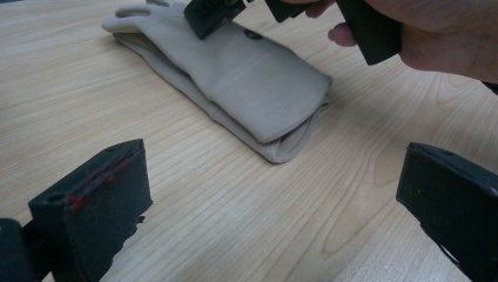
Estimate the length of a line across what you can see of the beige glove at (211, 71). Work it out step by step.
Real span ≈ 6.9 cm
Endpoints: (192, 99), (243, 28)
Span in pixels = √((243 - 192)² + (99 - 28)²) = 87 px
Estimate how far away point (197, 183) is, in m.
0.15
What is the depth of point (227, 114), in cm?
18.4
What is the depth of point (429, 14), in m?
0.12
